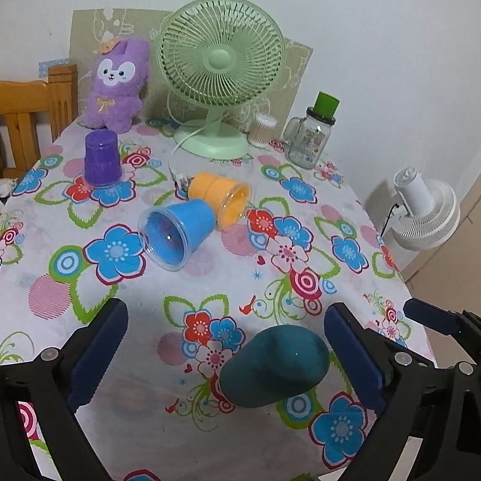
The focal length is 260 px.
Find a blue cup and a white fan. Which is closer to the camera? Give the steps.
Blue cup: at (175, 221), depth ≈ 26.7 cm
White fan: at (430, 223), depth ≈ 63.5 cm
Compare the depths: 26.7 < 63.5
Closer: blue cup
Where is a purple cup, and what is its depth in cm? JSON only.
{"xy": [103, 158], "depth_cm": 35.2}
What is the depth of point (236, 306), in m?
0.297
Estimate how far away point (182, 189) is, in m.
0.427
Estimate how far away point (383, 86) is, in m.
0.569
